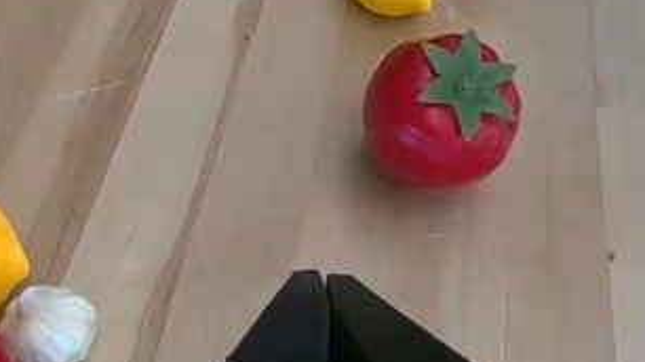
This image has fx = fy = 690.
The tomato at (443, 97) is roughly 6.7 cm across.
